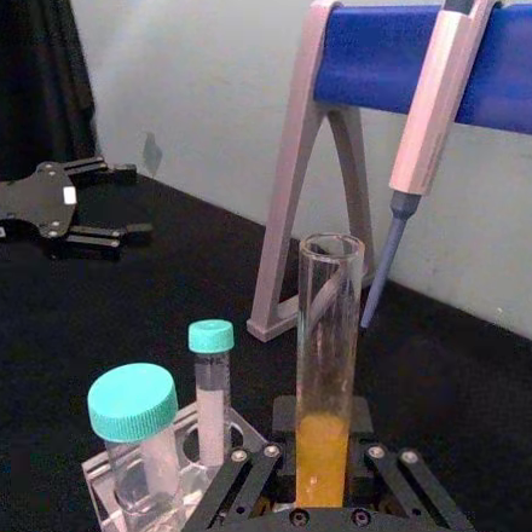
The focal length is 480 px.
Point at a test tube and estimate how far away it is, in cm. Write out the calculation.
Position in the image: (210, 337)
Edges: (211, 319), (211, 466)
Size in pixels = 466 - 319 = 147 px
True size: about 7.1 cm
Depth = focal length * true size / size in pixels = 480 * 7.1 / 147 = 23.2 cm
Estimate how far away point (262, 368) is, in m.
0.39
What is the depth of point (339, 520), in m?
0.10
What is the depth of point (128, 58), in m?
0.77
